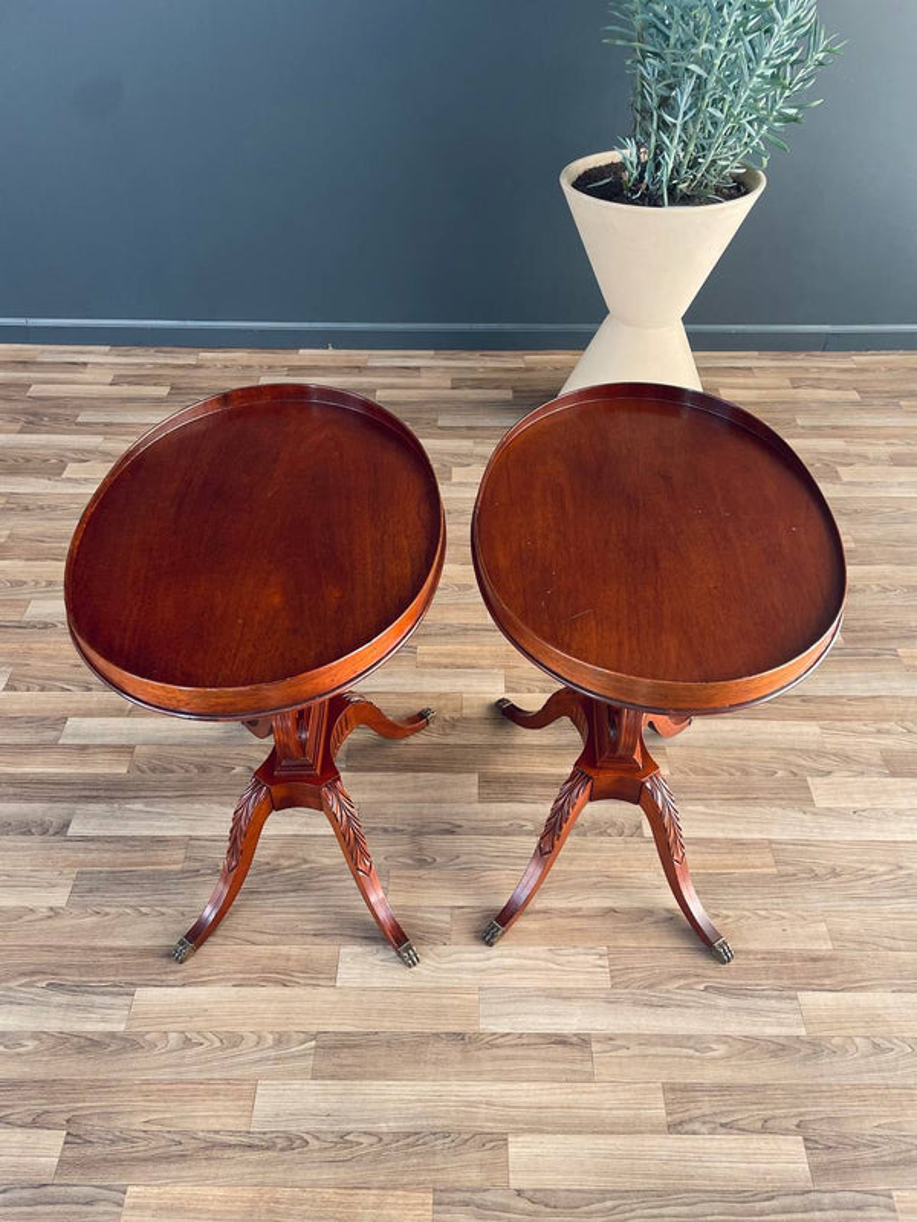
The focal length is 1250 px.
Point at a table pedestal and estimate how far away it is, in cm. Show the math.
Pixel: (605, 779)
Edge pixels: (569, 688), (725, 963)
Apparent span = sqrt((725 - 569)**2 + (963 - 688)**2) = 316 px
Physical span ~ 49.1 cm
Distance = focal length * physical span / apparent span = 1250 * 49.1 / 316 = 194.2 cm
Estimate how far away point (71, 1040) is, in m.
1.896
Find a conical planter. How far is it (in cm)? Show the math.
Pixel: (650, 278)
Edge pixels: (625, 379), (665, 208)
Apparent span = sqrt((665 - 625)**2 + (379 - 208)**2) = 176 px
Physical span ~ 38.7 cm
Distance = focal length * physical span / apparent span = 1250 * 38.7 / 176 = 274.9 cm
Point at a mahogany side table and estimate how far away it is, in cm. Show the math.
Pixel: (266, 591)
Edge pixels: (216, 926), (252, 390)
Apparent span = sqrt((252 - 216)**2 + (926 - 390)**2) = 537 px
Physical span ~ 76.0 cm
Distance = focal length * physical span / apparent span = 1250 * 76.0 / 537 = 176.9 cm
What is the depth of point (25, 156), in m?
3.097
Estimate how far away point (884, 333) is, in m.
3.389
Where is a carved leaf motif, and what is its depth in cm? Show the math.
Pixel: (347, 825)
Edge pixels: (330, 784), (369, 872)
Apparent span = sqrt((369 - 330)**2 + (872 - 784)**2) = 96 px
Physical span ~ 14.8 cm
Distance = focal length * physical span / apparent span = 1250 * 14.8 / 96 = 192.7 cm
